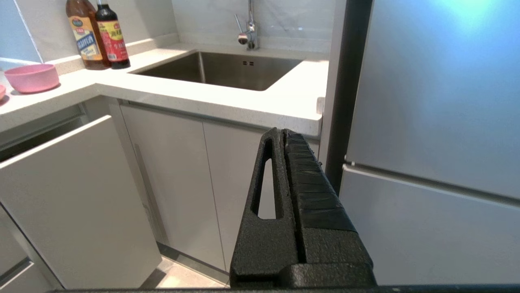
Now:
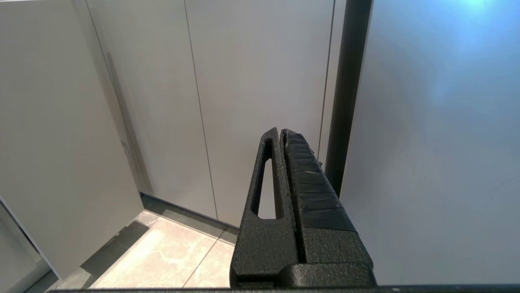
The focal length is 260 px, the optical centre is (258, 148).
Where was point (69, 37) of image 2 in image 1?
[106, 145]
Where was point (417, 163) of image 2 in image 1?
[374, 264]
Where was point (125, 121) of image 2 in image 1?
[146, 191]
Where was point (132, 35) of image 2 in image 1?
[154, 136]
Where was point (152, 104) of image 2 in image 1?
[170, 183]
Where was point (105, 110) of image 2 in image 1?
[131, 190]
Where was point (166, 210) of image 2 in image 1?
[180, 255]
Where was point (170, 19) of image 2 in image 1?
[186, 133]
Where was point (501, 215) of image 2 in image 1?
out of view
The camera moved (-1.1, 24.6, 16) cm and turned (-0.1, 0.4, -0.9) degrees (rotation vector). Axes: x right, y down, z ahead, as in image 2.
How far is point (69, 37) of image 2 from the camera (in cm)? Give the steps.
Same point in image 1: (106, 145)
Lens distortion: small
Corrected for the turn = (106, 145) rotated by (0.1, -0.4, 0.9) degrees = (104, 142)
Disparity in y = 142 - 37 = 105 px
Pixels from centre = 142 - 148 = -6 px
Depth = (focal length * move down - pixels from centre * move ahead) / disparity = (260 * 24.6 - (-6) * 16) / 105 = (6396 - (-96)) / 105 = 6492 / 105 = 61.8 cm
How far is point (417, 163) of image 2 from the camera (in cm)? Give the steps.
Same point in image 1: (374, 264)
Lens distortion: small
Corrected for the turn = (374, 264) rotated by (0.1, -0.4, 0.9) degrees = (370, 265)
Disparity in y = 265 - 163 = 102 px
Pixels from centre = 265 - 148 = 117 px
Depth = (focal length * move down - pixels from centre * move ahead) / disparity = (260 * 24.6 - 117 * 16) / 102 = (6396 - 1872) / 102 = 4524 / 102 = 44.4 cm
